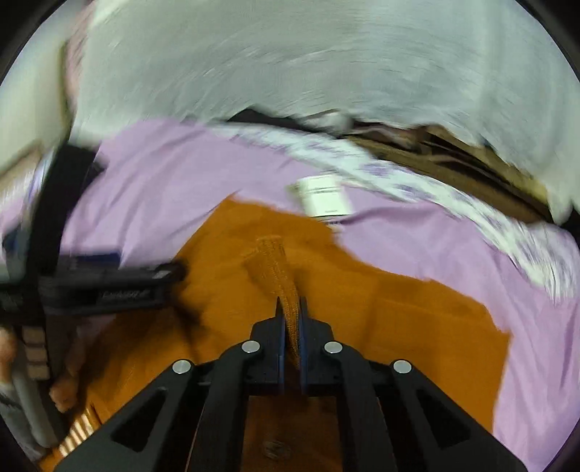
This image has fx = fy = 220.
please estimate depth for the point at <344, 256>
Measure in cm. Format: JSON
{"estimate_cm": 19.2}
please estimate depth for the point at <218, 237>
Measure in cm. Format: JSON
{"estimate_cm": 19.3}
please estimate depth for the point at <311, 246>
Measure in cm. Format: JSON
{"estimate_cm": 19.7}
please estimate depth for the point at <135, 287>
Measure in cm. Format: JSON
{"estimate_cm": 11.1}
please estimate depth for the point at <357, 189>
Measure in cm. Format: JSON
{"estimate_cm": 27.6}
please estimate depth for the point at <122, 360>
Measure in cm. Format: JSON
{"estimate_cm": 11.4}
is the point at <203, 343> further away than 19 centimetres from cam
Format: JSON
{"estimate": false}
